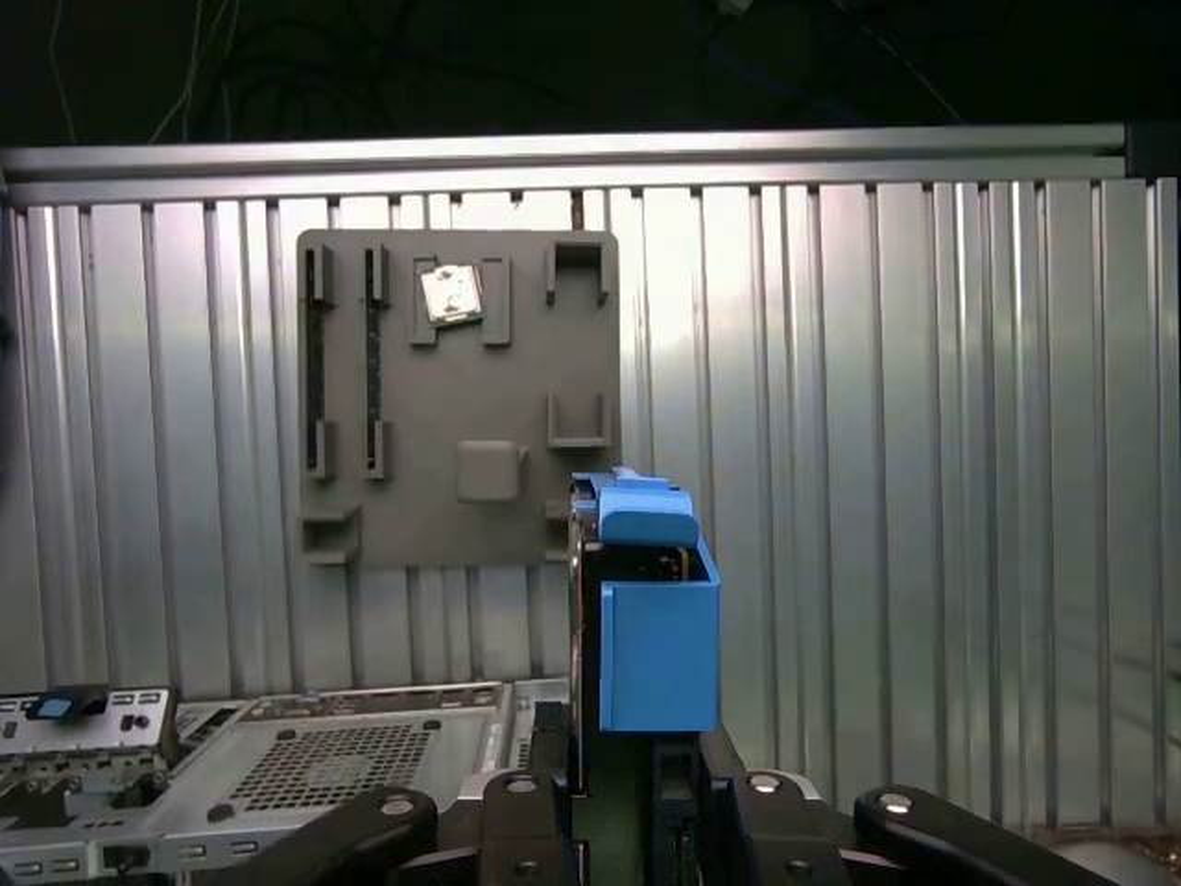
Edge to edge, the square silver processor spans 3.5cm.
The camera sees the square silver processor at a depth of 46.0cm.
